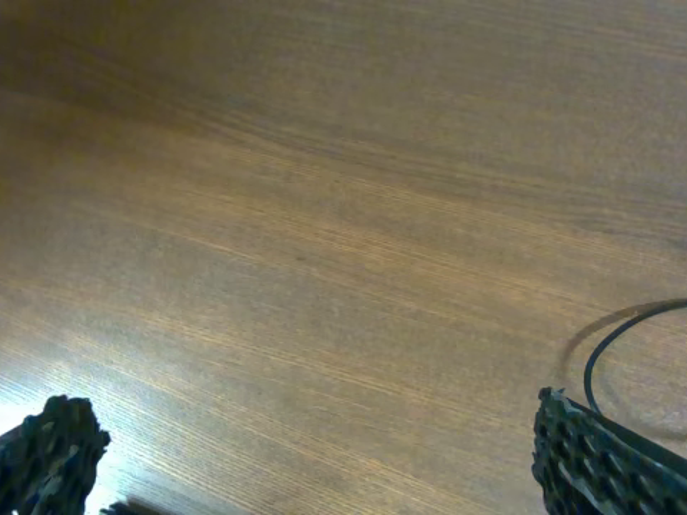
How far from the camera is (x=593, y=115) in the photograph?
404 mm

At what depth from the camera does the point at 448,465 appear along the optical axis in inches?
13.57

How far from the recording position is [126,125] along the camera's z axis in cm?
44.1

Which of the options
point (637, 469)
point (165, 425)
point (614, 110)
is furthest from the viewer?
point (614, 110)

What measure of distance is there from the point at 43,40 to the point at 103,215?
22.4 cm

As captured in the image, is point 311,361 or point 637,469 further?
point 311,361

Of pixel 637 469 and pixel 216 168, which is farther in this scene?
pixel 216 168

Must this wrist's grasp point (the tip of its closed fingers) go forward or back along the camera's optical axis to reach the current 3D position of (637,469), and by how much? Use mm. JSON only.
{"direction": "back", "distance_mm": 22}

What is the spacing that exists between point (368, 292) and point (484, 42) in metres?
0.255

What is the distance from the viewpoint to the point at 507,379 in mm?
356

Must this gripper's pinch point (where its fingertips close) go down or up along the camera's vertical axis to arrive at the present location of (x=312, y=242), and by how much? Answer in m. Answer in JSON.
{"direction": "up", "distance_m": 0.047}

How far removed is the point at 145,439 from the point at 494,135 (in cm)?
38.7

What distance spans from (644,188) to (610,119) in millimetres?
65

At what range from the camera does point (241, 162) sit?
42.0 centimetres

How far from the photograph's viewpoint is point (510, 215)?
15.27 inches

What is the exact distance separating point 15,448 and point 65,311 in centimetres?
38.4

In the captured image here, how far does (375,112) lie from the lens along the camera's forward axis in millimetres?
422

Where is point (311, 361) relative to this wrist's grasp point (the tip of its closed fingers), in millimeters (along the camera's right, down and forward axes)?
(-20, 49, 276)

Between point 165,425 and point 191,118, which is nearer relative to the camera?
point 165,425

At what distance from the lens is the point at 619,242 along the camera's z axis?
1.230 ft

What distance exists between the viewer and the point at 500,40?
1.408ft

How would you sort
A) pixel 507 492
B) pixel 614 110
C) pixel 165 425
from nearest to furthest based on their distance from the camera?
pixel 507 492 < pixel 165 425 < pixel 614 110

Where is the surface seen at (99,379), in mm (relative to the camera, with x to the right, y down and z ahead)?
(-207, 104, 381)

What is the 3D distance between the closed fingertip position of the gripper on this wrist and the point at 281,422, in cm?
28.6

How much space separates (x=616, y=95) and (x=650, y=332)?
7.93 inches

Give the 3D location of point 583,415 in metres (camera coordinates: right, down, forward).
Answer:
(0.045, 0.029, 0.088)

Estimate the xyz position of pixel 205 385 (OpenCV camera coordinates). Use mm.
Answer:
(-113, 105, 373)
